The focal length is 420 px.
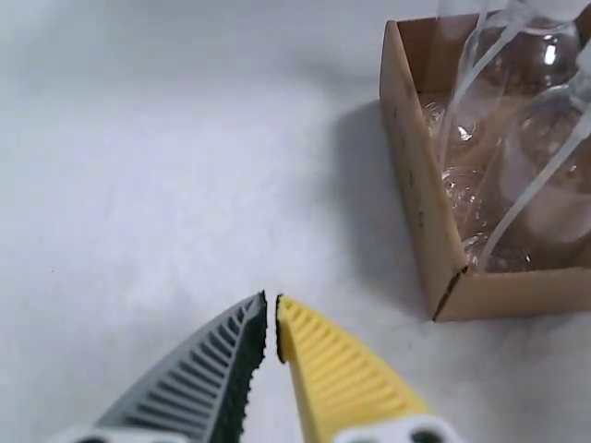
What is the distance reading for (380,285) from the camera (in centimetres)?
24.9

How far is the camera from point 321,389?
0.300ft

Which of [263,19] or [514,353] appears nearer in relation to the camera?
[514,353]

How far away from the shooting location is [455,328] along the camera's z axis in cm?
23.8

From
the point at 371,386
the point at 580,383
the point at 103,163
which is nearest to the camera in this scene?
the point at 371,386

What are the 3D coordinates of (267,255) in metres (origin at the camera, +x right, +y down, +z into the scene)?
(-0.019, 0.020, 0.262)

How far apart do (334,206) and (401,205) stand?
0.145ft

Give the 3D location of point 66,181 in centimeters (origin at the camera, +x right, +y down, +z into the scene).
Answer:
(-16.2, -2.9, 29.4)

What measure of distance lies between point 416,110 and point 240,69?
0.545ft

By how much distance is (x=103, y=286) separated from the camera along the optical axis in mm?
257

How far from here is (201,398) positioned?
8.6cm

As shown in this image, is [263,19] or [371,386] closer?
[371,386]

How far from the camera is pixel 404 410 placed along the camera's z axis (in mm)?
84

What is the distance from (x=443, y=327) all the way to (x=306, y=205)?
0.113 metres

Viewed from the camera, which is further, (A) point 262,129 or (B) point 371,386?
(A) point 262,129

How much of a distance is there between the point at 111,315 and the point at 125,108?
168mm

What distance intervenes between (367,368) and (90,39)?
40.5 centimetres

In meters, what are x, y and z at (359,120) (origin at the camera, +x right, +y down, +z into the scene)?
(0.047, -0.076, 0.311)

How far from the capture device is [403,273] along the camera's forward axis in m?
0.251

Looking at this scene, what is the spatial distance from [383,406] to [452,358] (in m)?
0.164

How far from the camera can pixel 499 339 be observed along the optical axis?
0.234 m

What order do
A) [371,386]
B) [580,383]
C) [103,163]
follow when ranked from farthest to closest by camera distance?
[103,163], [580,383], [371,386]

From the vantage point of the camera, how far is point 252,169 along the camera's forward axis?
0.292 m
